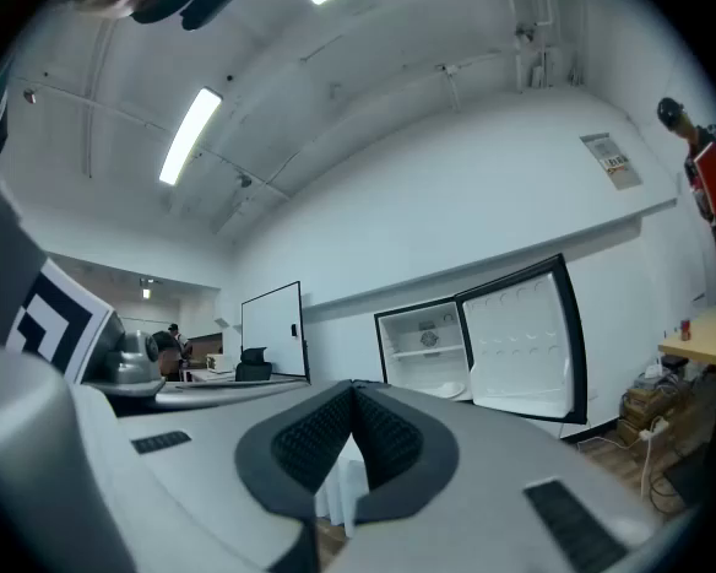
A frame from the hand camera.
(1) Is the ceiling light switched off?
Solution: No, it's lit.
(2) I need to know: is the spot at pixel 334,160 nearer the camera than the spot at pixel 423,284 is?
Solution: no
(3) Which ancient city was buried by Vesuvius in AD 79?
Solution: Pompeii was buried when Mount Vesuvius erupted in AD 79.
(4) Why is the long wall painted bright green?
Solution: The long wall isn't green; it's white.
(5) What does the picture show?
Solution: A wide-angle view past a grey gripper with dark jaws shows a white room with an open small fridge, a whiteboard, a lit ceiling light and a cluttered corner by a wooden table.
